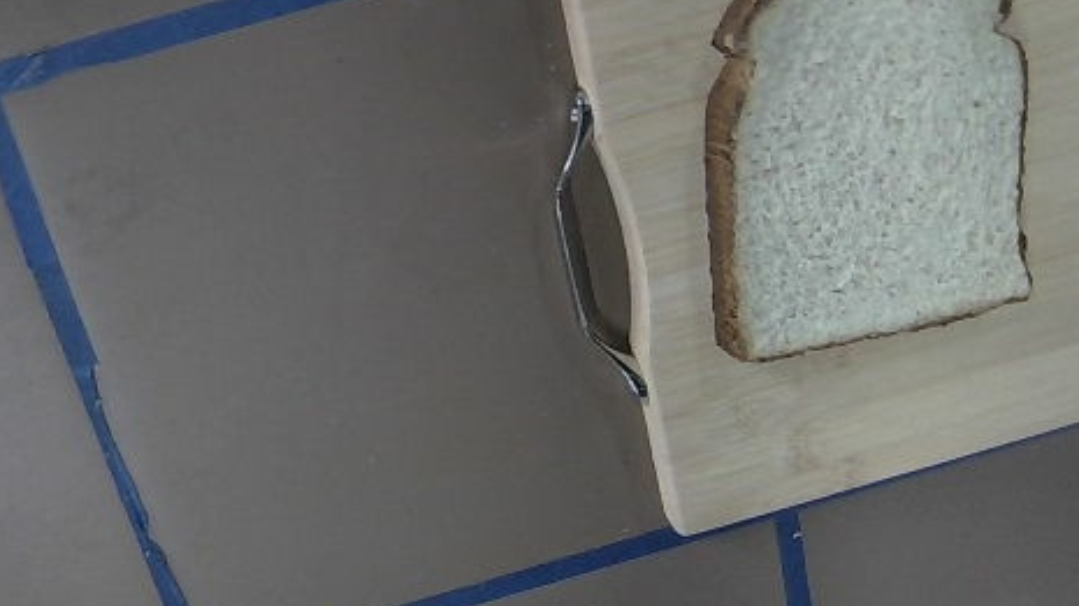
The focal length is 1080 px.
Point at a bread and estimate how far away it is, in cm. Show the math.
Location: (871, 91)
Edge pixels: (705, 149), (1021, 142)
Apparent span = √((1021 − 705)² + (149 − 142)²) = 316 px
True span ≈ 10.5 cm
Distance = focal length × true span ÷ apparent span = 1080 × 10.5 ÷ 316 = 35.9 cm
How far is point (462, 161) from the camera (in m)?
0.366
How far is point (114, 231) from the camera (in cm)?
36.1
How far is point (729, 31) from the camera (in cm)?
33.9
